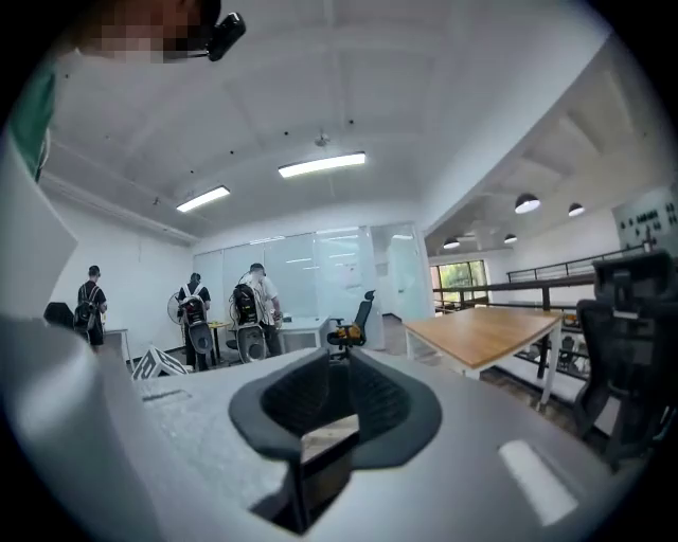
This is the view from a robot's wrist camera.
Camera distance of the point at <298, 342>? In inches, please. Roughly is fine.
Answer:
114 inches
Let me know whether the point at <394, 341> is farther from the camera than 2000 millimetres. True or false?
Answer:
true
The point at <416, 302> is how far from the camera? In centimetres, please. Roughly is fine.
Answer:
327 centimetres
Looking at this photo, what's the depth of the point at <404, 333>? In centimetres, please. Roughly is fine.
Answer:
349 centimetres
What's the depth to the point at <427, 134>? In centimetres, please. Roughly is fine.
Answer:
207 centimetres
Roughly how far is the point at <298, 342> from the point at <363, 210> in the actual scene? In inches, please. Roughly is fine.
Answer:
119 inches
